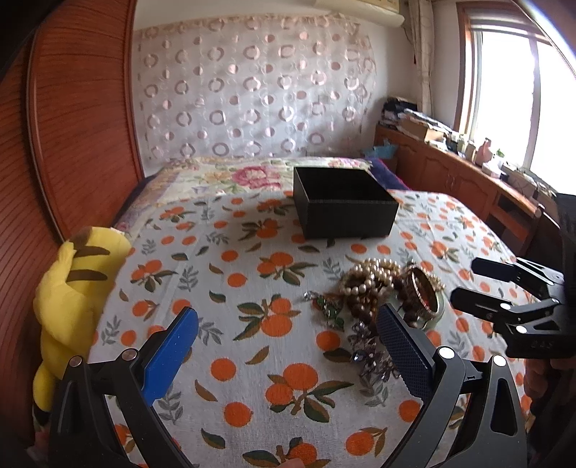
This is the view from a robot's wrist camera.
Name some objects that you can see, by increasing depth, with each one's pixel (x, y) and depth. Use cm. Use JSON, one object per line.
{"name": "floral bedspread", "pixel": [264, 381], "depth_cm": 14.9}
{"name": "black open box", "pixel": [329, 202], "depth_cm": 25.3}
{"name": "floral bedspread", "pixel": [194, 177], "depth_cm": 108.8}
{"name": "wooden cabinet", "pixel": [437, 174], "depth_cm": 131.7}
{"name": "wooden cabinet", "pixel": [410, 168], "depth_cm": 161.4}

